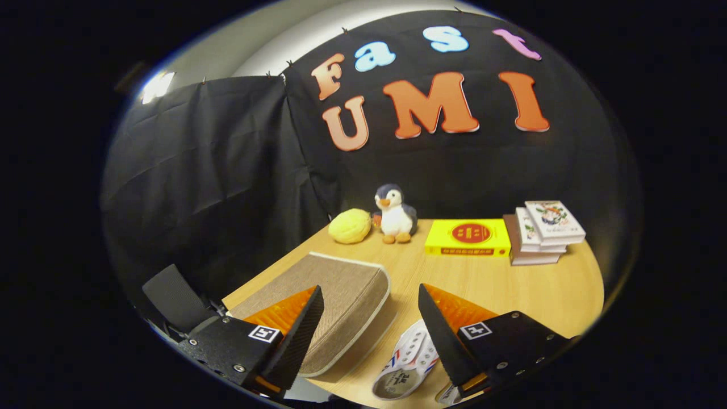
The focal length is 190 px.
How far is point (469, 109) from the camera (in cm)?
54.0
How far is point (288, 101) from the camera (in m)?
1.035
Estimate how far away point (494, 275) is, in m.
0.369
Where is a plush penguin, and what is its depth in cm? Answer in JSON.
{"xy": [397, 212], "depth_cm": 63.8}
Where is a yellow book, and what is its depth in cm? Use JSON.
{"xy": [463, 236], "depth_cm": 52.3}
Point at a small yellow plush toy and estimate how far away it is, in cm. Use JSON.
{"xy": [349, 226], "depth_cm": 67.4}
